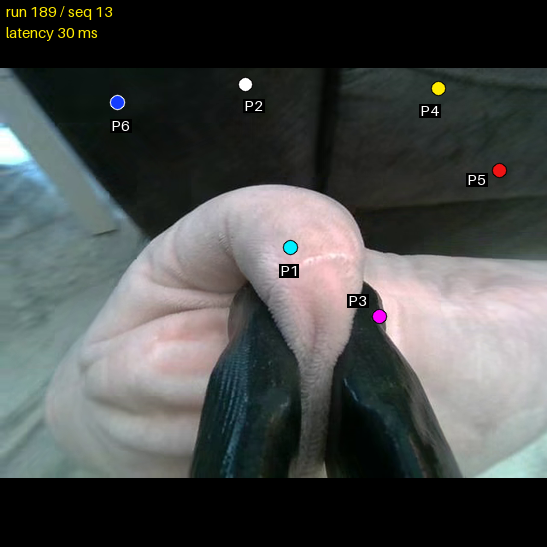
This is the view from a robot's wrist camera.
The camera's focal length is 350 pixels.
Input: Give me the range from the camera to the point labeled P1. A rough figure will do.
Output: 0.07 m
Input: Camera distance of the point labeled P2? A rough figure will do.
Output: 0.25 m
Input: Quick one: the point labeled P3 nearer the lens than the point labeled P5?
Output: Yep
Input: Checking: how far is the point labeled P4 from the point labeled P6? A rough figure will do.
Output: 0.23 m
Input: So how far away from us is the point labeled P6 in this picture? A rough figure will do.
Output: 0.25 m
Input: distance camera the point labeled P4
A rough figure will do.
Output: 0.25 m
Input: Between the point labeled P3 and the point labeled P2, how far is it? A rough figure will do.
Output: 0.23 m
